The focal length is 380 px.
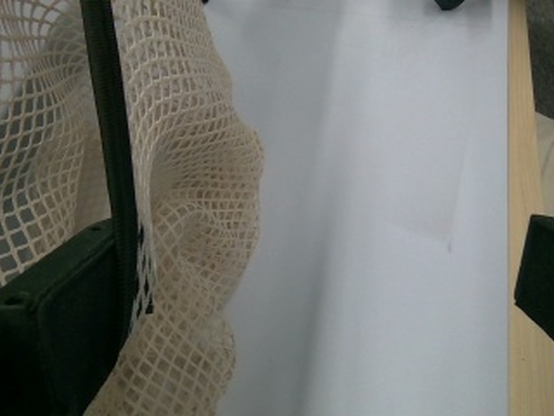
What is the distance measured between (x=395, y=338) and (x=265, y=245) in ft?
0.310

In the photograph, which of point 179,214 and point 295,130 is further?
point 295,130

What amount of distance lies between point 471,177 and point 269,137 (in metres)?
0.143

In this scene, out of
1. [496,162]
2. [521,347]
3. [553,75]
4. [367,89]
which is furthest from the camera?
[553,75]

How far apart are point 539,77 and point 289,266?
108.4cm

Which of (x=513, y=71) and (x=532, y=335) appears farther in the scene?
(x=513, y=71)

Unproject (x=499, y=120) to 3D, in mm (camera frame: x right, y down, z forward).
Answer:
(165, -65, 268)

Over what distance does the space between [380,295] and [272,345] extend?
69mm

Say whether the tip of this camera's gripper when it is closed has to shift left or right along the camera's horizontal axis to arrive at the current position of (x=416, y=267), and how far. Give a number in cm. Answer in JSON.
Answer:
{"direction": "right", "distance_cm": 7.0}

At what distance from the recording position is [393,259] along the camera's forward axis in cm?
23.0

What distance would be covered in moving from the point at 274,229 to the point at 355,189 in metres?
0.061

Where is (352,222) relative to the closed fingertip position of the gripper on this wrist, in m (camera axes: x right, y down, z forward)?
(0.032, 0.002, 0.128)

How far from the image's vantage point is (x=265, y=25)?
312mm

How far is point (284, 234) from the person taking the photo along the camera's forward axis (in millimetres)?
239

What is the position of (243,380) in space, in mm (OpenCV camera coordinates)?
(-18, 95, 207)

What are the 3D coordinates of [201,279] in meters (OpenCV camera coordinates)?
(-0.041, 0.039, 0.207)

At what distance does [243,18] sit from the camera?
316 mm

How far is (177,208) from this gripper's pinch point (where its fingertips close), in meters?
0.122

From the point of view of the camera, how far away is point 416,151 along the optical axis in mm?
260

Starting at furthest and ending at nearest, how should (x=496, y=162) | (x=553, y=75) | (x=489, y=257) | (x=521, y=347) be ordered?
(x=553, y=75)
(x=496, y=162)
(x=489, y=257)
(x=521, y=347)

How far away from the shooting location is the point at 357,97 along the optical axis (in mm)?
279

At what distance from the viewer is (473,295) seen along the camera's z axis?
22.0 cm

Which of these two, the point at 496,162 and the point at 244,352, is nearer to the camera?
the point at 244,352

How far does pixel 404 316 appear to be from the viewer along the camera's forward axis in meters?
0.216

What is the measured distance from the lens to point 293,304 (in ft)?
0.727

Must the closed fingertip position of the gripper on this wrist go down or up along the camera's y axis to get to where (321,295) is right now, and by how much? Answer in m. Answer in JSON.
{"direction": "down", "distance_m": 0.045}
